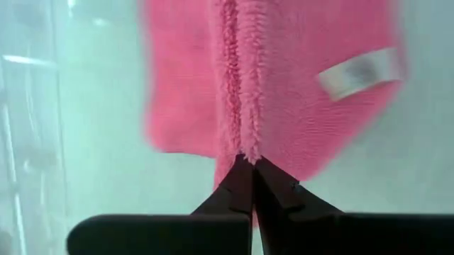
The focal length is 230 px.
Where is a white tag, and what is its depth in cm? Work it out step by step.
Pixel: (369, 69)
Edges: (354, 57), (365, 88)
Size in pixels = √((365 − 354)² + (88 − 57)²) = 33 px
True size ≈ 2.1 cm
Distance from the camera = focal length × true size / size in pixels = 230 × 2.1 / 33 = 14.6 cm
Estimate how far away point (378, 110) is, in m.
0.14
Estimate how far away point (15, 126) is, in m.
0.28
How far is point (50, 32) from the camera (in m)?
0.22
